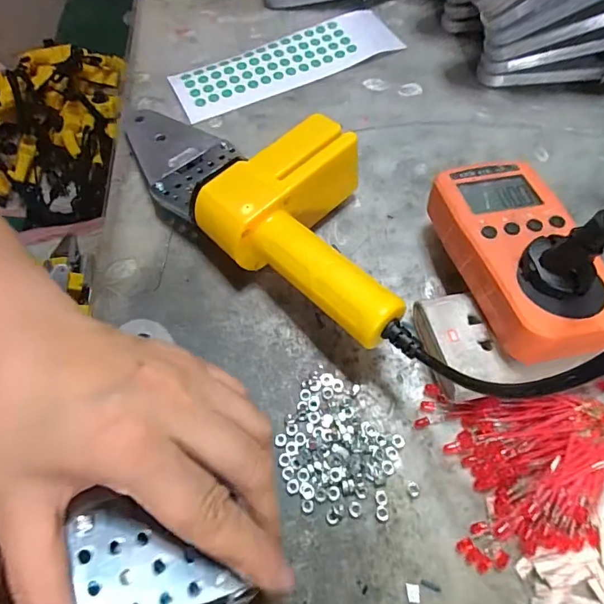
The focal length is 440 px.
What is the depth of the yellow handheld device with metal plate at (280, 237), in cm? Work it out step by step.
Edge pixels: (125, 127), (405, 306)
Physical span ≈ 23.5 cm
Apparent span = sqrt((405 - 125)^2 + (306 - 127)^2) = 332 px
Depth = focal length * physical span / apparent span = 440 * 23.5 / 332 = 31.1 cm
